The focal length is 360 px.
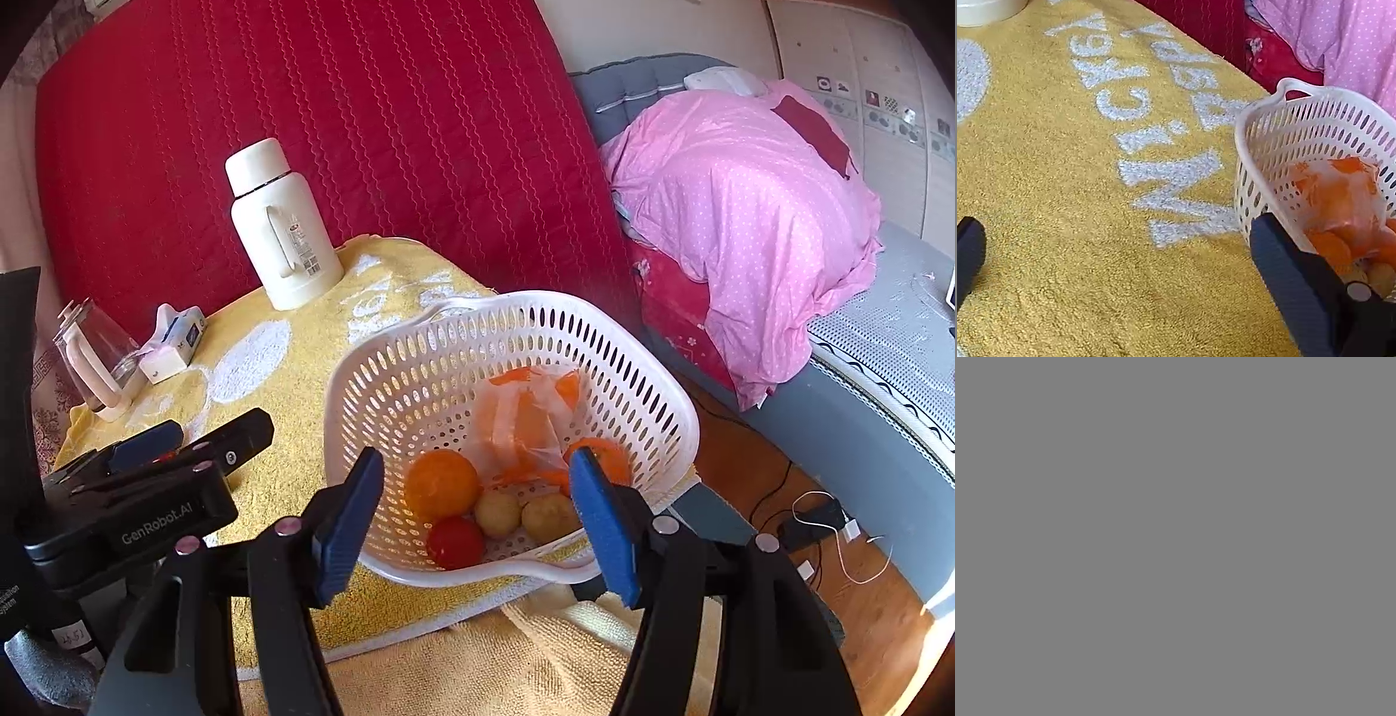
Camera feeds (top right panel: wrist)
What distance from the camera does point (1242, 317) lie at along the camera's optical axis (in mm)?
195

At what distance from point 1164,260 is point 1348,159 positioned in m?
0.138

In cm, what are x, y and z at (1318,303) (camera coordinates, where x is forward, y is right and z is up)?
(7.8, 3.5, -3.1)

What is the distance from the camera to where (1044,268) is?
191 millimetres

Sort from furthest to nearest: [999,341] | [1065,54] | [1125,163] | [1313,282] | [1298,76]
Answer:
[1298,76] > [1065,54] > [1125,163] > [999,341] > [1313,282]

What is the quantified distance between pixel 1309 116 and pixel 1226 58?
3.217 feet

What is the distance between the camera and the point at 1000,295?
174 millimetres

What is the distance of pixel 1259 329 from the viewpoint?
191 mm

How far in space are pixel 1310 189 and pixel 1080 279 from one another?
0.154m

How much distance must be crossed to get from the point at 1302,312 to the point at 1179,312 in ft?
0.388

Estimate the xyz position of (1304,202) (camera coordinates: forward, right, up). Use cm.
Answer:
(23.2, 8.7, -1.8)

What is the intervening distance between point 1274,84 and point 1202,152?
98.0 cm

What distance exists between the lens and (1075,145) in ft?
0.824

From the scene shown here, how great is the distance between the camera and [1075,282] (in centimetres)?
19.1

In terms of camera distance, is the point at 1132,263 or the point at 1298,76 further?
the point at 1298,76

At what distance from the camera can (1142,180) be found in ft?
0.804

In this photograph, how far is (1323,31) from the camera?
0.965 meters

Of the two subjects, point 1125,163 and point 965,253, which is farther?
point 1125,163

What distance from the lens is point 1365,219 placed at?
7.90 inches

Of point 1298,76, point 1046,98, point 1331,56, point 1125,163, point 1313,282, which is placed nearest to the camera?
point 1313,282

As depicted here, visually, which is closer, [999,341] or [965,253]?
[965,253]

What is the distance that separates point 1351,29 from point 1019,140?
97.3 centimetres

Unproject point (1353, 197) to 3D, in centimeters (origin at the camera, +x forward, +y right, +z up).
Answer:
(20.7, 11.2, -1.6)
